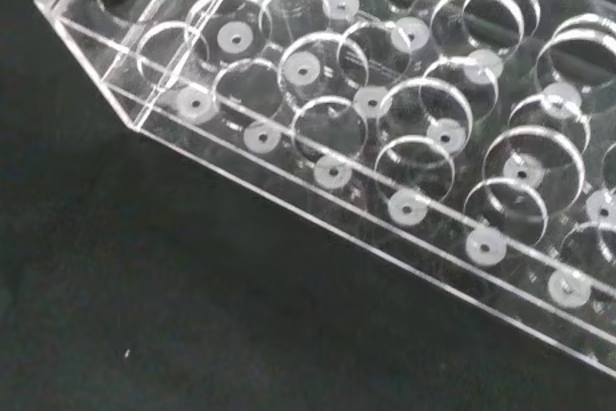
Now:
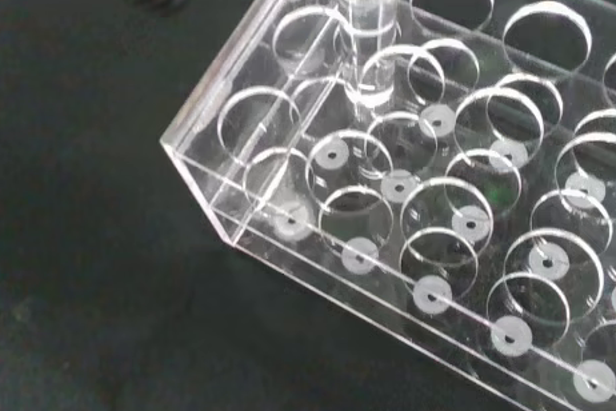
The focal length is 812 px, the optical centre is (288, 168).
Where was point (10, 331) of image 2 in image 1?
out of view
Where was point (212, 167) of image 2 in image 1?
[102, 33]
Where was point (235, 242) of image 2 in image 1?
[139, 126]
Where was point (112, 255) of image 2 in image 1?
[13, 141]
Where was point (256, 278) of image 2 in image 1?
[160, 160]
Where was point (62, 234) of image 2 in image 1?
out of view
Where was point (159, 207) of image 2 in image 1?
[61, 92]
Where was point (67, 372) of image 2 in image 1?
out of view
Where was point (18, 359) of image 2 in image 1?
out of view
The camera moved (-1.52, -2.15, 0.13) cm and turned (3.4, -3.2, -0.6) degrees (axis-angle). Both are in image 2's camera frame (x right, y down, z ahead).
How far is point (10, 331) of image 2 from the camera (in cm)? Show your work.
Same point in image 1: out of view, so can't triangulate
Depth by eye ≈ 25.2 cm
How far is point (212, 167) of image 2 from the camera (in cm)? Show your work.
Same point in image 1: (102, 33)
Lens distortion: small
Corrected for the turn = (102, 33) rotated by (-3.4, 3.2, 0.6) degrees = (152, 82)
Parallax in y = 82 − 167 = -85 px
Pixels from centre = 82 − 168 = -86 px
Depth = (focal length × move down − pixels from centre × move ahead) ÷ parallax = (812 × (-2.15) − (-86) × 0.13) ÷ (-85) = (-1745.8 − (-11.18)) ÷ (-85) = -1734.62 ÷ (-85) = 20.4 cm
